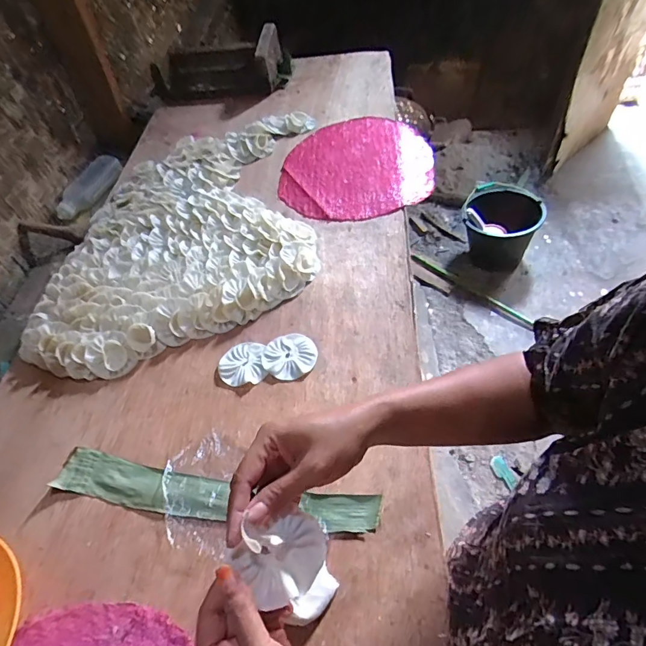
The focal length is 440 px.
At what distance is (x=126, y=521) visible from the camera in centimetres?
53.3

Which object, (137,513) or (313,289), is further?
(313,289)

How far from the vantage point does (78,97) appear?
1.138 meters

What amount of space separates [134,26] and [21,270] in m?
0.942

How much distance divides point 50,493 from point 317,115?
103.5 centimetres

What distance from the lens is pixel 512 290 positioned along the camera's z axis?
6.301ft

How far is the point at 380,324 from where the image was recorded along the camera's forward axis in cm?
68.7

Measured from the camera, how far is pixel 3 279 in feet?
2.973

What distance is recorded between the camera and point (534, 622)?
10.60 inches

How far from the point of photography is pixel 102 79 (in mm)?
1119

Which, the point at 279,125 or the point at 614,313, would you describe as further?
the point at 279,125

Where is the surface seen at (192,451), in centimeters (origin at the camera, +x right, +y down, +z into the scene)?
(-17.4, 17.0, 58.6)

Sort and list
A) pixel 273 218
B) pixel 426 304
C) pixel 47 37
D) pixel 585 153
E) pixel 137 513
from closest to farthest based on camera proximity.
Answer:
pixel 137 513, pixel 273 218, pixel 47 37, pixel 426 304, pixel 585 153

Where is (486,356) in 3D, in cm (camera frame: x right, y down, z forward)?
(64.4, 13.2, 173.5)

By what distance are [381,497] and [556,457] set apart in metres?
0.247

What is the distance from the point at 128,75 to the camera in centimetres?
137.1

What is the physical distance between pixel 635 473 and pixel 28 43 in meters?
1.295

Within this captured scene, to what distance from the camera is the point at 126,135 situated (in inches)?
49.12

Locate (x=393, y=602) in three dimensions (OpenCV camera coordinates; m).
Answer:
(0.073, 0.289, 0.455)

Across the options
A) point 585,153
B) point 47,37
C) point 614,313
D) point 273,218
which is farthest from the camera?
point 585,153

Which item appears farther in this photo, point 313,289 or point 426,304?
point 426,304

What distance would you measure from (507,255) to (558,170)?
2.554 feet

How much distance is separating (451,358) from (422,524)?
1.311m
